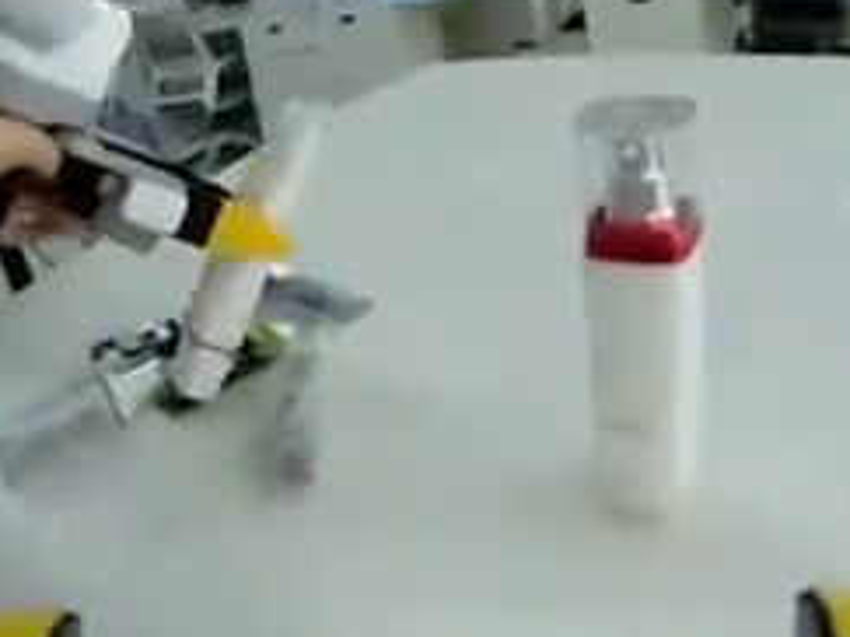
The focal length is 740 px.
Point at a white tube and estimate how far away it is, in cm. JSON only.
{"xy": [229, 288], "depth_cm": 38.7}
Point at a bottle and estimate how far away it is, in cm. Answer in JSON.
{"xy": [641, 211], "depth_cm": 23.5}
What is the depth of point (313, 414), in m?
0.356
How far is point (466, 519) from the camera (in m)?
0.306
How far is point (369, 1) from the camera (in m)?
2.805
